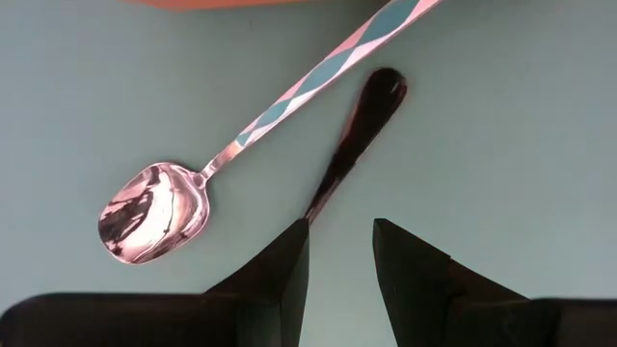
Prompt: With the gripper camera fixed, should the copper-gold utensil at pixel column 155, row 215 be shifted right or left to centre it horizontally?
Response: right

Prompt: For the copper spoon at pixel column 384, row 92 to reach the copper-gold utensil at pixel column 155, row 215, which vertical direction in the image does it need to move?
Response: down

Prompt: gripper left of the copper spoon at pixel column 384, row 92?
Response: Yes.

